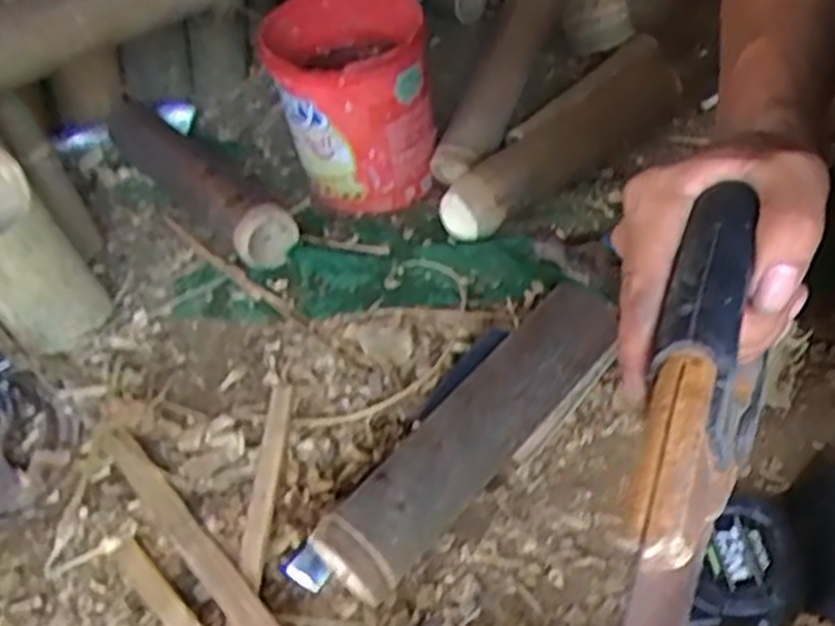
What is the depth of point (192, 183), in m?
0.776
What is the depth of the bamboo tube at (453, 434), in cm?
58.7
